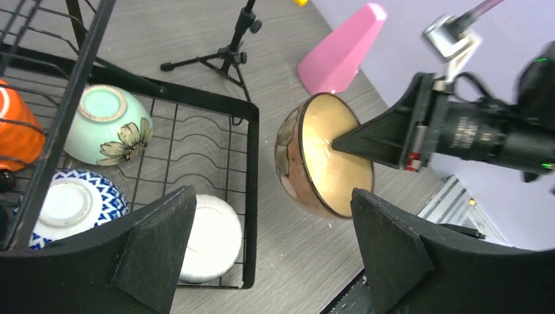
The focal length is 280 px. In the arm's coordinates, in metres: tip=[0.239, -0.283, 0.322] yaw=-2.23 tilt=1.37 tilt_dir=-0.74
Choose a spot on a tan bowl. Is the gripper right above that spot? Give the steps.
Tan bowl: at (321, 173)
Where the gripper would land: (199, 254)
Offset right in the image: about 0.110 m
Offset up in the image: about 0.082 m
Image right, in the arm's axes = (cos(yaw), sin(yaw)) = (cos(-2.23), sin(-2.23)) = (-0.612, -0.790)
Image up, in the arm's axes = (-sin(yaw), cos(yaw)) = (0.790, -0.612)
Move = offset right * image right + offset up * image up = 0.110 * (-0.612, -0.790) + 0.082 * (0.790, -0.612) = (-0.003, -0.137) m
Goal = tip + move = (0.239, -0.283) + (-0.003, -0.137) = (0.236, -0.420) m
Length of the move = sqrt((-0.003)^2 + (-0.137)^2) = 0.137 m
Lined up (within 0.02 m)? 0.137 >= 0.02, so no
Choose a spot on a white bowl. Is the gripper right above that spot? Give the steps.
White bowl: at (214, 243)
Where the gripper would land: (199, 254)
Offset right in the image: about 0.015 m
Offset up in the image: about 0.013 m
Image right, in the arm's axes = (cos(yaw), sin(yaw)) = (cos(-2.23), sin(-2.23)) = (-0.612, -0.790)
Image up, in the arm's axes = (-sin(yaw), cos(yaw)) = (0.790, -0.612)
Move = offset right * image right + offset up * image up = 0.015 * (-0.612, -0.790) + 0.013 * (0.790, -0.612) = (0.001, -0.020) m
Goal = tip + move = (0.239, -0.283) + (0.001, -0.020) = (0.240, -0.303) m
Length of the move = sqrt(0.001^2 + (-0.020)^2) = 0.02002 m
Lined up (within 0.02 m)? 0.02002 >= 0.02, so no
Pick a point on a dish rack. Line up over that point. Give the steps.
Dish rack: at (201, 153)
Where the gripper would land: (199, 254)
Offset right in the image: about -0.006 m
Offset up in the image: about 0.173 m
Image right, in the arm's axes = (cos(yaw), sin(yaw)) = (cos(-2.23), sin(-2.23)) = (-0.612, -0.790)
Image up, in the arm's axes = (-sin(yaw), cos(yaw)) = (0.790, -0.612)
Move = offset right * image right + offset up * image up = -0.006 * (-0.612, -0.790) + 0.173 * (0.790, -0.612) = (0.140, -0.101) m
Goal = tip + move = (0.239, -0.283) + (0.140, -0.101) = (0.379, -0.384) m
Length of the move = sqrt(0.140^2 + (-0.101)^2) = 0.173 m
Lined up before moving (within 0.02 m)? 0.173 >= 0.02, so no
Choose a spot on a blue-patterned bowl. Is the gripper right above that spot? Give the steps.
Blue-patterned bowl: at (86, 202)
Where the gripper would land: (199, 254)
Offset right in the image: about -0.130 m
Offset up in the image: about 0.047 m
Image right, in the arm's axes = (cos(yaw), sin(yaw)) = (cos(-2.23), sin(-2.23)) = (-0.612, -0.790)
Image up, in the arm's axes = (-sin(yaw), cos(yaw)) = (0.790, -0.612)
Move = offset right * image right + offset up * image up = -0.130 * (-0.612, -0.790) + 0.047 * (0.790, -0.612) = (0.117, 0.074) m
Goal = tip + move = (0.239, -0.283) + (0.117, 0.074) = (0.356, -0.209) m
Length of the move = sqrt(0.117^2 + 0.074^2) = 0.138 m
Lined up (within 0.02 m)? 0.138 >= 0.02, so no
